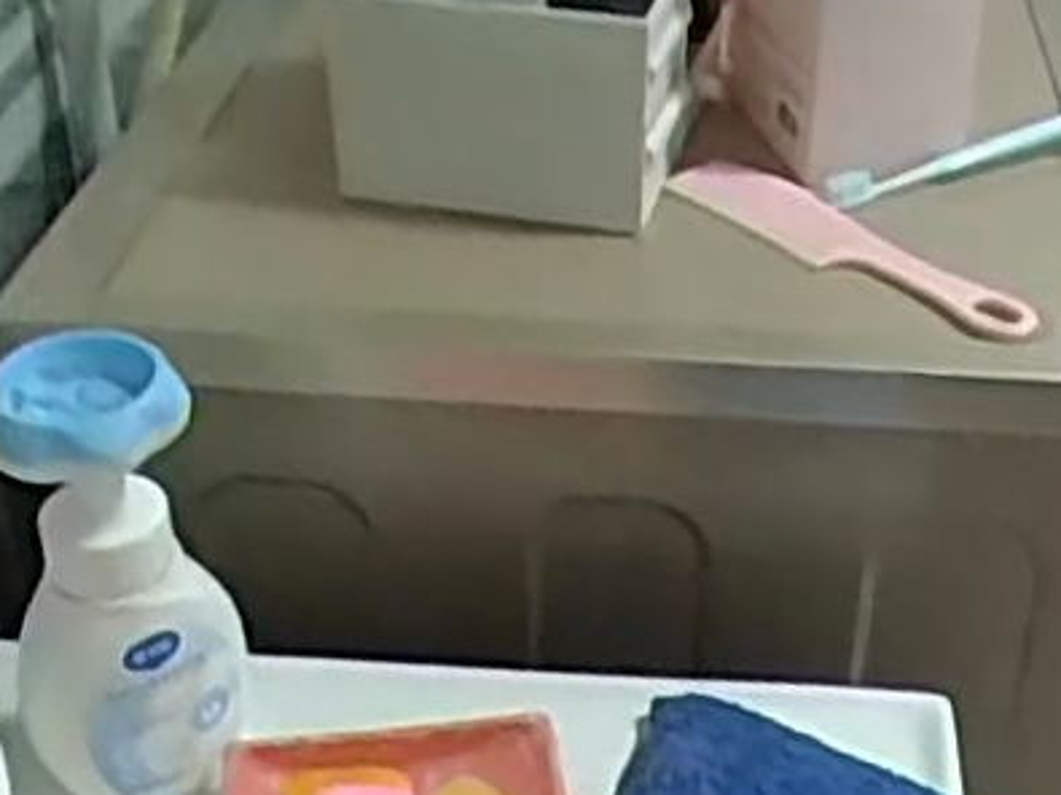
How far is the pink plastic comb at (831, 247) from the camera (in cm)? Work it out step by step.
Edges: (694, 167), (1027, 338)
Physical size: about 17.8 cm
Size in pixels = sqrt((1027 - 694)^2 + (338 - 167)^2) = 374 px
Focal length: about 1770 px
Distance = focal length * physical size / size in pixels = 1770 * 17.8 / 374 = 84.2 cm
